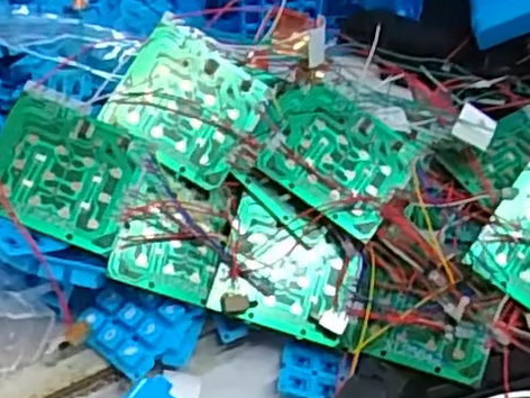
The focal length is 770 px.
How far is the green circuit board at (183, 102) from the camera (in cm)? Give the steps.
Opposite edges: (136, 54), (254, 128)
Real size: about 7.5 cm
Apparent size = sqrt((254 - 136)^2 + (128 - 54)^2) = 139 px
Depth = focal length * real size / apparent size = 770 * 7.5 / 139 = 41.5 cm
